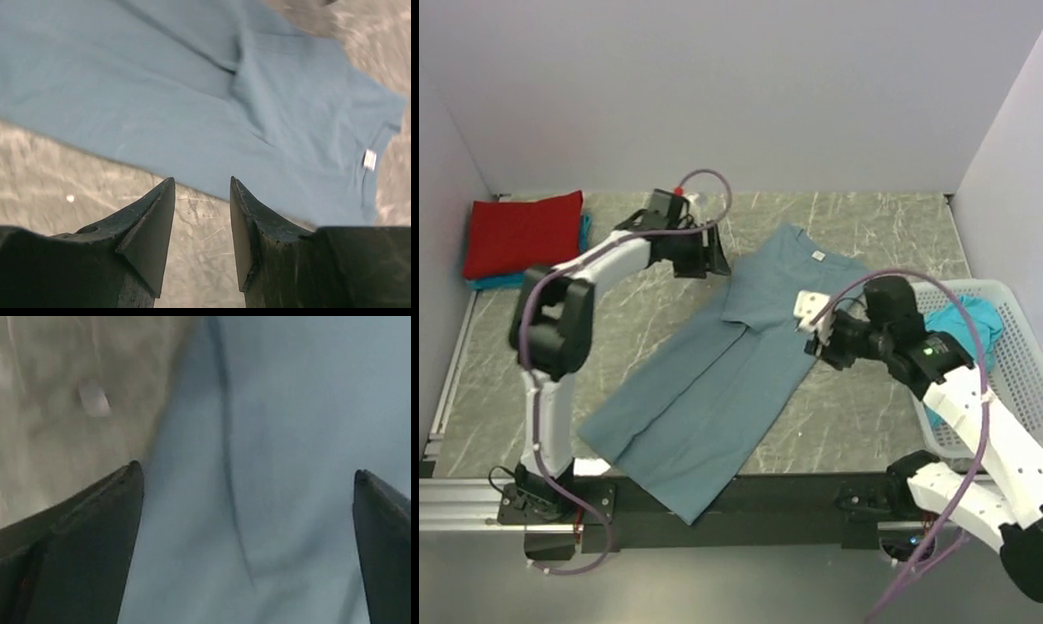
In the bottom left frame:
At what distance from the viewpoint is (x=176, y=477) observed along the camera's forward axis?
216 millimetres

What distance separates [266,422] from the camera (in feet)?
0.749

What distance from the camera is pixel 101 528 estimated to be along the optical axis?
4.61 inches

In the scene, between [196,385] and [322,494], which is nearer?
[196,385]

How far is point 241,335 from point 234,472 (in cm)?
6.2

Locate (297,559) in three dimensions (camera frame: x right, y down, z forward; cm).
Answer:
(4.9, 4.7, 26.5)

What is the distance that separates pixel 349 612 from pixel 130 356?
8.10 inches

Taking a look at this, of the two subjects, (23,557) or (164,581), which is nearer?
(23,557)

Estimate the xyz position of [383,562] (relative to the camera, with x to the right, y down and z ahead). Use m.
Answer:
(0.039, 0.020, 0.106)

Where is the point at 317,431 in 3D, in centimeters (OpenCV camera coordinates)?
(5.6, -1.9, 24.4)

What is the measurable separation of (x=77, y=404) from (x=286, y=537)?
0.126 metres

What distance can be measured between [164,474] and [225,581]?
0.068 m

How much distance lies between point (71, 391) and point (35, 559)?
11.1 cm

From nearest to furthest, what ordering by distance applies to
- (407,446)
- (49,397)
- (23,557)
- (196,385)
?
(23,557), (49,397), (196,385), (407,446)

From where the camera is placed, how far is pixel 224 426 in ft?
0.719

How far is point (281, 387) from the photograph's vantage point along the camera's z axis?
0.744ft

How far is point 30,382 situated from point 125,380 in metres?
0.034

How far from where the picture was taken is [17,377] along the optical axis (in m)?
0.177

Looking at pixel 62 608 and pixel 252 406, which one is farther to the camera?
pixel 252 406

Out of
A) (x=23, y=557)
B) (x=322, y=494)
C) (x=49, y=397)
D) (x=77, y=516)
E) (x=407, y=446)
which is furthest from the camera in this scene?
(x=407, y=446)

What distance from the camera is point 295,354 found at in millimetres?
225

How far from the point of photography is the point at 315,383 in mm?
235

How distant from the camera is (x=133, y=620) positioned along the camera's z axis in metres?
0.231
